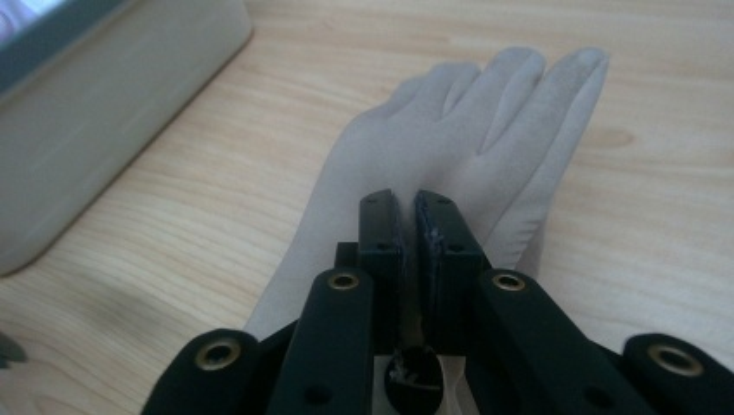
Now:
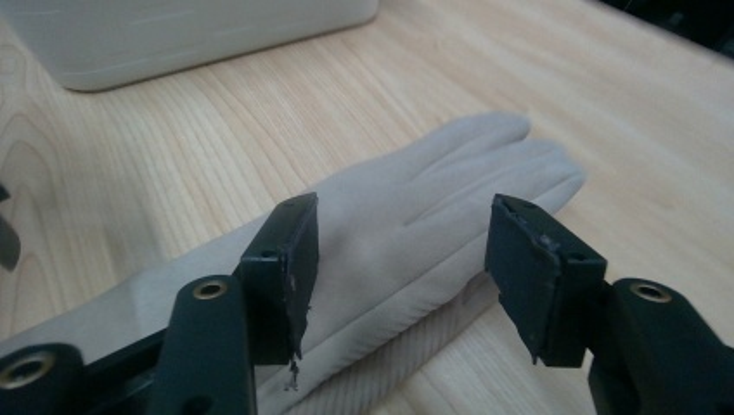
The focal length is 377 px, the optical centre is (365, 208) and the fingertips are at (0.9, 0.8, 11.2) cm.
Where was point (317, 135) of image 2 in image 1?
[292, 166]
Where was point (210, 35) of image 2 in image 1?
[116, 134]
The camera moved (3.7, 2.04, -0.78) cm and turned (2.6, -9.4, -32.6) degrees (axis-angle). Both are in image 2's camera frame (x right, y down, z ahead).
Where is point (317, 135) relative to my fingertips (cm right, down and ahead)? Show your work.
In image 1: (292, 166)
Lens distortion: small
Corrected for the turn = (292, 166) rotated by (-2.6, 9.4, 32.6) degrees = (380, 168)
Disparity in x = 380 - 317 = 63 px
Pixels from centre = 380 - 365 = 15 px
Depth = (focal length * move right - pixels from centre * move ahead) / disparity = (377 * 3.7 - 15 * (-0.78)) / 63 = (1394.9 - (-11.7)) / 63 = 1406.6 / 63 = 22.3 cm
Right of the camera = (x - centre x) * depth / focal length = (317 - 365) * 22.3 / 377 = -2.8 cm
Down from the camera = (y - centre y) * depth / focal length = (135 - 208) * 22.3 / 377 = -4.3 cm
From the fingertips = (right, down, depth) - fingertips = (-2.8, -4.3, 22.3) - (0.9, 0.8, 11.2) = (-3.7, -5.1, 11.1) cm
Would the fingertips close on that exact spot? no
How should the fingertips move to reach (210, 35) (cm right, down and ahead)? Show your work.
In image 1: (116, 134)
Lens distortion: small
Corrected for the turn = (116, 134) rotated by (-2.6, 9.4, 32.6) degrees = (262, 60)
Disparity in x = 262 - 210 = 52 px
Pixels from centre = 262 - 365 = -103 px
Depth = (focal length * move right - pixels from centre * move ahead) / disparity = (377 * 3.7 - (-103) * (-0.78)) / 52 = (1394.9 - 80.34) / 52 = 1314.56 / 52 = 25.3 cm
Right of the camera ~ -10.5 cm
Down from the camera ~ -11.7 cm
From the fingertips = (right, down, depth) - fingertips = (-10.5, -11.7, 25.3) - (0.9, 0.8, 11.2) = (-11.4, -12.5, 14.1) cm
Would the fingertips close on that exact spot? no
